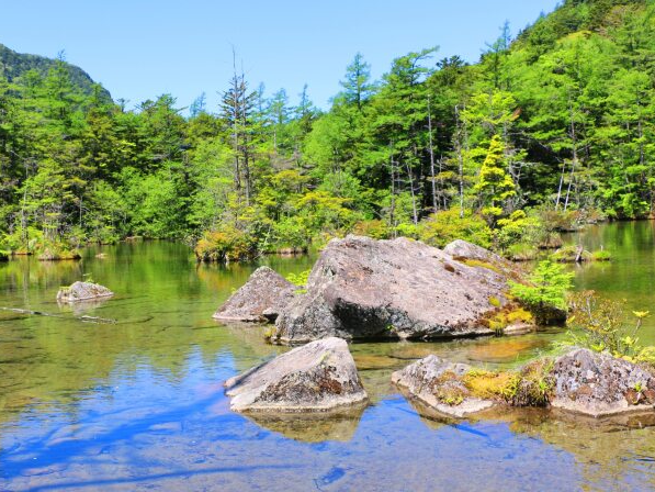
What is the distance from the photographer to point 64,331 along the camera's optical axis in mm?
16254

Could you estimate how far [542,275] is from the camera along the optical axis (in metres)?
15.1

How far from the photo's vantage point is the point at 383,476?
6690 millimetres

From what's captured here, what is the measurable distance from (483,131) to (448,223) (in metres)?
30.4

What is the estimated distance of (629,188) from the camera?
65534 millimetres

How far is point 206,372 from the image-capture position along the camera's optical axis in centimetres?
1176

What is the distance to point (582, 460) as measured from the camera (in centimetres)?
686

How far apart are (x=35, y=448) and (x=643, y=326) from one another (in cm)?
1250

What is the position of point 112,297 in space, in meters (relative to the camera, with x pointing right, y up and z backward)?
(-8.23, -1.95, -23.04)

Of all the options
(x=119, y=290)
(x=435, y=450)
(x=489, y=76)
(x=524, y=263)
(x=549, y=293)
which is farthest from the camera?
(x=489, y=76)

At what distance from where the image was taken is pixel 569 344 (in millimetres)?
10434

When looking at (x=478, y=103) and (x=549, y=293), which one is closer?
(x=549, y=293)

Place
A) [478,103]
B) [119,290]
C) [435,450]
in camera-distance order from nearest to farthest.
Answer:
[435,450]
[119,290]
[478,103]

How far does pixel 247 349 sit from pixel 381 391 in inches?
185

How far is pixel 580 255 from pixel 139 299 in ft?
67.2

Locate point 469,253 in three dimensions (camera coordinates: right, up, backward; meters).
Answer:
(4.21, -0.21, -17.89)

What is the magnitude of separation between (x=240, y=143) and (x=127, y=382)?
4052 cm

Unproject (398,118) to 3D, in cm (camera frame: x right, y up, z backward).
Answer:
(712, 1276, -6001)

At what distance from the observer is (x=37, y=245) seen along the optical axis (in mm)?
49504

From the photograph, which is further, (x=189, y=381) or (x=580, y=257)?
(x=580, y=257)

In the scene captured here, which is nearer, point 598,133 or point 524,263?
point 524,263

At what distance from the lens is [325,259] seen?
1538 cm

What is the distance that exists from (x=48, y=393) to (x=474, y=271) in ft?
35.9
